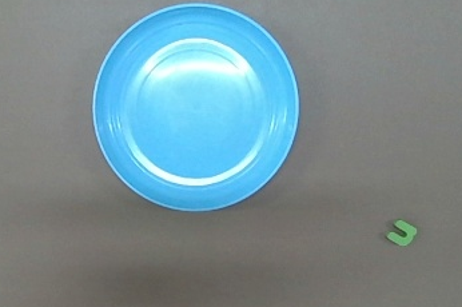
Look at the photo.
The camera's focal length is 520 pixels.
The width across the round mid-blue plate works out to 196 millimeters.
